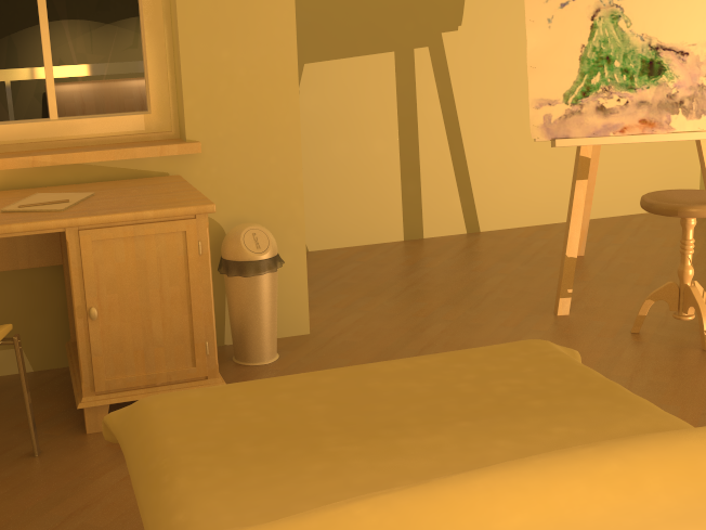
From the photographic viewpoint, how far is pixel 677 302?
3.83m

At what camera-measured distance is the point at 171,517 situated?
173 centimetres

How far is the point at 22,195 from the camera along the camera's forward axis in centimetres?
331

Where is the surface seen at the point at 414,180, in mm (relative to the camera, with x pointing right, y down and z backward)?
(347, -484, -5542)

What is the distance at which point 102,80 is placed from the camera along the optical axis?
143 inches

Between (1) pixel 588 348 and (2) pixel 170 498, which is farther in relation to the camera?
(1) pixel 588 348

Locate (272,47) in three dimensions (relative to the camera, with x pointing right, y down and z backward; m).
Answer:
(-0.31, -0.84, -3.68)

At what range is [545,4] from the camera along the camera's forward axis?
4.03m

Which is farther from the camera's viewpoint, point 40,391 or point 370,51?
point 370,51

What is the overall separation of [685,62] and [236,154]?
1902 millimetres

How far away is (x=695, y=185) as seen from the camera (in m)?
6.20

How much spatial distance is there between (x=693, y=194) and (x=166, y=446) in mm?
2592

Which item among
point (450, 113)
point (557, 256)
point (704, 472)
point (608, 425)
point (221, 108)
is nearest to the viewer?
point (704, 472)

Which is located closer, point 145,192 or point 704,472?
point 704,472

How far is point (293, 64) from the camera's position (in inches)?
147

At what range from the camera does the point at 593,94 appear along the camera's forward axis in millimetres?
4056

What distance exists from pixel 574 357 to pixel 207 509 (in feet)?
4.02

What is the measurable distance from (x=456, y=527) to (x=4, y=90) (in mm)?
2655

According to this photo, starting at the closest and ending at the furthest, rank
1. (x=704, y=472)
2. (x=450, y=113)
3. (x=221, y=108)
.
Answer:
1. (x=704, y=472)
2. (x=221, y=108)
3. (x=450, y=113)

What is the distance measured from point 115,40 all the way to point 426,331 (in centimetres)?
170

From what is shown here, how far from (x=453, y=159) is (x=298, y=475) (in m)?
3.94

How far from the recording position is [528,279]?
4729mm

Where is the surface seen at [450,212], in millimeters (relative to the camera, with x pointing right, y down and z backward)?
(568, -304, -5670)
